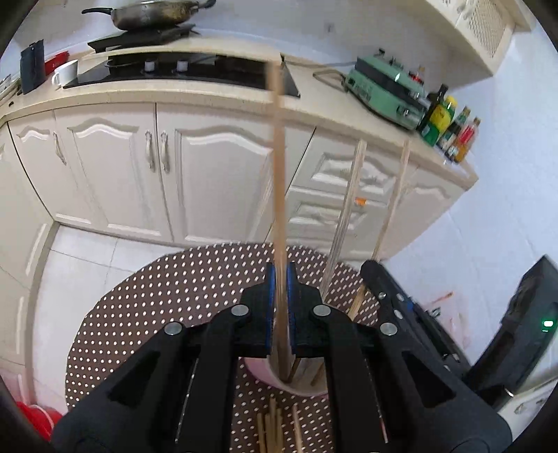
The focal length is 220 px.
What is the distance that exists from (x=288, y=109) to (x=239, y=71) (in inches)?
9.24

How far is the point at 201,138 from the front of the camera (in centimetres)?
49.2

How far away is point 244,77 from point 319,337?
0.61 metres

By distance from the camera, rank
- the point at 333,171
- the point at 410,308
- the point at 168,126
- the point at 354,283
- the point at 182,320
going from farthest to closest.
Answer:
the point at 333,171
the point at 168,126
the point at 354,283
the point at 182,320
the point at 410,308

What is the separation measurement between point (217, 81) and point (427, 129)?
2.569ft

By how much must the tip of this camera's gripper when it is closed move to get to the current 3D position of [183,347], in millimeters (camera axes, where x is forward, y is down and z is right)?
(-72, 11, -33)

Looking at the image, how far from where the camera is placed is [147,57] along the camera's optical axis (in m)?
0.38

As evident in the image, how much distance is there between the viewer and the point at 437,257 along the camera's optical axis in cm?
84.7

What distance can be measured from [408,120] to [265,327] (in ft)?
2.52

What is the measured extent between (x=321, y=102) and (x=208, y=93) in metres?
0.31

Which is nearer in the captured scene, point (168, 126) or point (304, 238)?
point (168, 126)

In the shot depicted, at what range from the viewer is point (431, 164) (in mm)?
591

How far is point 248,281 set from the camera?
27.0cm

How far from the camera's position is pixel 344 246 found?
1.01 m

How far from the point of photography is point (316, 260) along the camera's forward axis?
1.048ft

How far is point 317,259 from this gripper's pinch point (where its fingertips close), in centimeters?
20.2

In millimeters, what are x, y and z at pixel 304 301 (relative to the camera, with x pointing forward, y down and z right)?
(88, 37, 11)

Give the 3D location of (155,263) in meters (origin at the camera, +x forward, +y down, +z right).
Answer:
(0.241, 0.062, -0.162)

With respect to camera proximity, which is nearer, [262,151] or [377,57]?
[262,151]

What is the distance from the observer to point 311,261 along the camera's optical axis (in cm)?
31.6

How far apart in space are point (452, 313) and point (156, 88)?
3.953 feet

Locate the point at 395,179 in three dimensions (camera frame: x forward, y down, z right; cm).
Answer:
(65.4, -12.4, 39.4)

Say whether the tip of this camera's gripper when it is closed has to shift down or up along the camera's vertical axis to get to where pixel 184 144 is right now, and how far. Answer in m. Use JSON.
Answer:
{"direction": "up", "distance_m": 0.221}

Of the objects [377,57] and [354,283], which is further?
[377,57]

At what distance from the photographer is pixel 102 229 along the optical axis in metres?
0.77

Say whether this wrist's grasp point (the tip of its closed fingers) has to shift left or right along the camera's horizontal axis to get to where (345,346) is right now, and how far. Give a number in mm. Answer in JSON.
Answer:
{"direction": "right", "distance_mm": 21}

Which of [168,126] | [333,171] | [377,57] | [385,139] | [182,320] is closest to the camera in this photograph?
[182,320]
